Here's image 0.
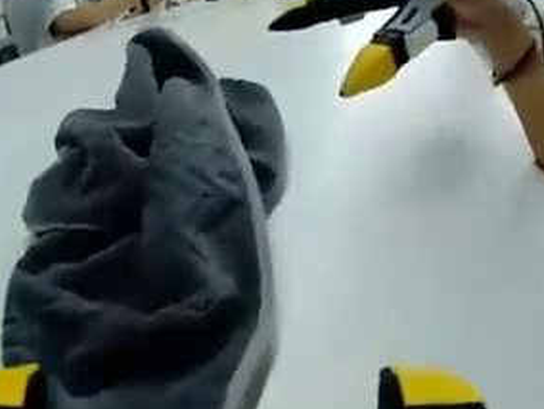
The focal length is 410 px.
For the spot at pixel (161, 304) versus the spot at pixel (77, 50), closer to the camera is the spot at pixel (161, 304).
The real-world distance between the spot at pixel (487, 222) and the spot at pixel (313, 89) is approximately 13 in.
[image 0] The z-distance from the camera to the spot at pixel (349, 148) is 15 in.
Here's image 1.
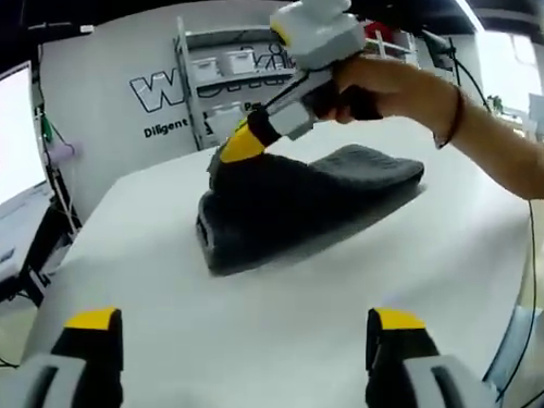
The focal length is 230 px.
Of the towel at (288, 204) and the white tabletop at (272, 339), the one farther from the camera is the towel.
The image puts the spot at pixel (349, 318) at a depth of 6 in.
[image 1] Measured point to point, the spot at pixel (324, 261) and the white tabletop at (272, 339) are 4 in apart.
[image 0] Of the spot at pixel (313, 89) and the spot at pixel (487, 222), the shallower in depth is the spot at pixel (487, 222).
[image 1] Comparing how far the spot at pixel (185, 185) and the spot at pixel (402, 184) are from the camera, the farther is the spot at pixel (185, 185).
